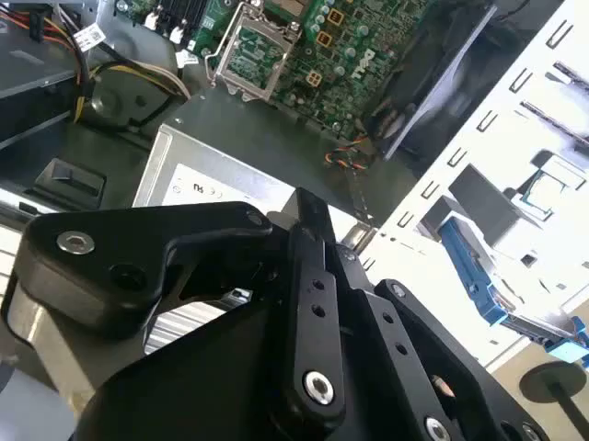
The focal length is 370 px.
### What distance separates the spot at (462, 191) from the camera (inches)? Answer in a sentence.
In camera coordinates, the spot at (462, 191) has a depth of 12.9 in.

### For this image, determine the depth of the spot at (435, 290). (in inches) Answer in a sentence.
Measured from the camera, the spot at (435, 290) is 18.3 in away.

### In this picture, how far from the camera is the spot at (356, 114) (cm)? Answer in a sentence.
The camera is separated from the spot at (356, 114) by 33.7 cm.

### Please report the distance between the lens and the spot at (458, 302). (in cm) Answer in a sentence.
The distance between the lens and the spot at (458, 302) is 47.7 cm.

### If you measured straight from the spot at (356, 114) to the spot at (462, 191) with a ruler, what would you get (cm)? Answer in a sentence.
The real-world distance between the spot at (356, 114) and the spot at (462, 191) is approximately 11.9 cm.

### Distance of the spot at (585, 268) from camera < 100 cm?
yep

